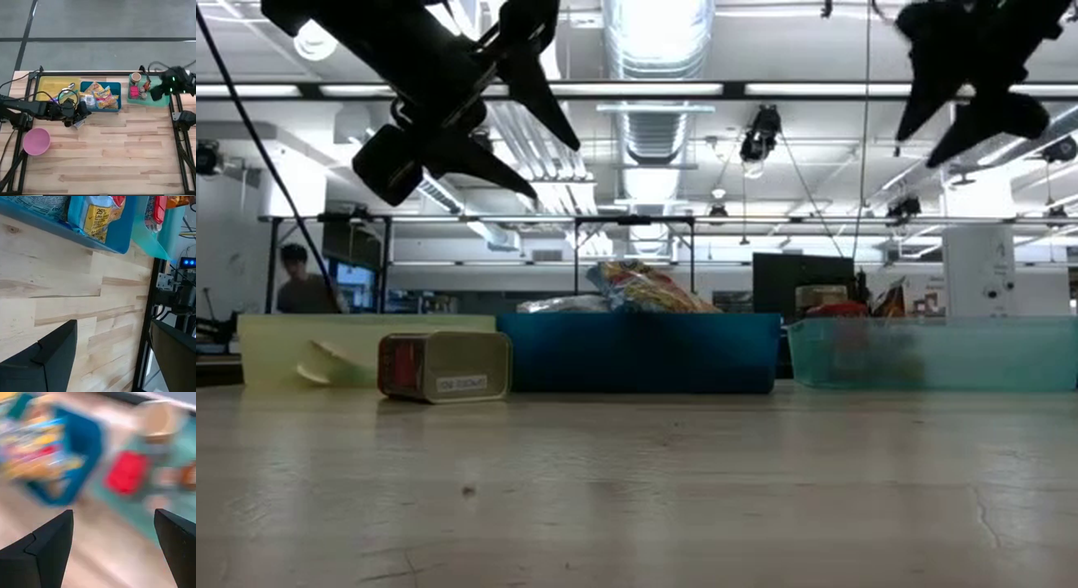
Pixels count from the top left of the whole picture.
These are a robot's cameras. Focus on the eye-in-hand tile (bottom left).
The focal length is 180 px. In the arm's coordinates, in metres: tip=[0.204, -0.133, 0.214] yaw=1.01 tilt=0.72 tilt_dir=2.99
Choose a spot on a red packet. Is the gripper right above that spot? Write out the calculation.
Red packet: at (127, 471)
Going straight down, the gripper lands at: (149, 533)
Error right in the picture ≈ -0.018 m
Error up in the picture ≈ 0.087 m
Picture right, in the arm's axes = (cos(yaw), sin(yaw)) = (cos(1.01), sin(1.01)) = (0.532, 0.847)
Picture up, in the arm's axes = (-sin(yaw), cos(yaw)) = (-0.847, 0.532)
Move = error right × picture right + error up × picture up = -0.018 × (0.532, 0.847) + 0.087 × (-0.847, 0.532) = (-0.083, 0.031) m
New position = tip + move = (0.204, -0.133) + (-0.083, 0.031) = (0.121, -0.102) m
Length of the move = √((-0.083)² + 0.031²) = 0.089 m
Lined up (within 0.02 m)? 0.089 ≥ 0.02, so no
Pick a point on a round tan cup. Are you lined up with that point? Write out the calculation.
Round tan cup: at (159, 419)
Going straight down, the gripper lands at: (149, 533)
Error right in the picture ≈ 0.034 m
Error up in the picture ≈ 0.145 m
Picture right, in the arm's axes = (cos(yaw), sin(yaw)) = (cos(1.01), sin(1.01)) = (0.532, 0.847)
Picture up, in the arm's axes = (-sin(yaw), cos(yaw)) = (-0.847, 0.532)
Move = error right × picture right + error up × picture up = 0.034 × (0.532, 0.847) + 0.145 × (-0.847, 0.532) = (-0.105, 0.106) m
New position = tip + move = (0.204, -0.133) + (-0.105, 0.106) = (0.099, -0.027) m
Length of the move = √((-0.105)² + 0.106²) = 0.149 m
Lined up (within 0.02 m)? 0.149 ≥ 0.02, so no
